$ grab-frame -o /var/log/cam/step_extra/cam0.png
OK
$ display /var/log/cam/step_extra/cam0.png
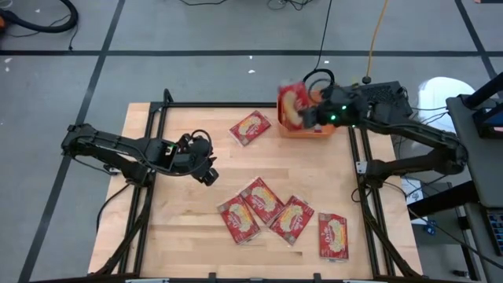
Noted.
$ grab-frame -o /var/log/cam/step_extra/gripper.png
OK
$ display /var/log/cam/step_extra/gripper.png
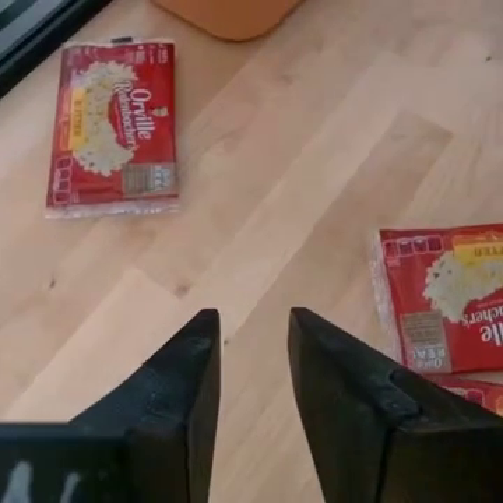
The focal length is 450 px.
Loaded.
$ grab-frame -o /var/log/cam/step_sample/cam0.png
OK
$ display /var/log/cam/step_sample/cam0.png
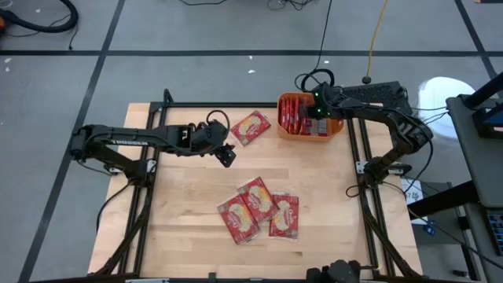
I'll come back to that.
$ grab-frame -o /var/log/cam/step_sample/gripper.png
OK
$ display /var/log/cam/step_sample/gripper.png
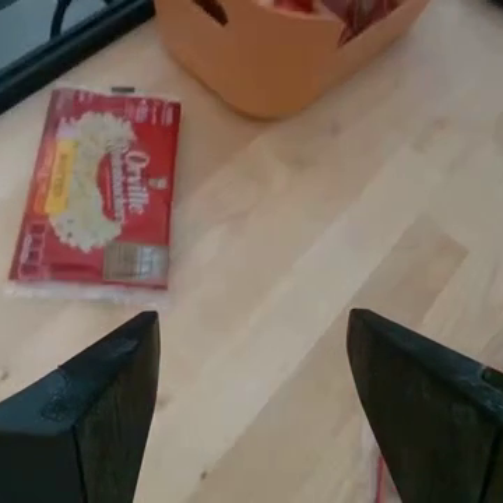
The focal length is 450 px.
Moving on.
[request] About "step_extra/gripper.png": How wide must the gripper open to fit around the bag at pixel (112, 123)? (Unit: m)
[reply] 0.102
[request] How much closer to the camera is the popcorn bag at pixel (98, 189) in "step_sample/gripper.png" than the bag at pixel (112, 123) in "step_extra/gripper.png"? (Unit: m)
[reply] 0.050
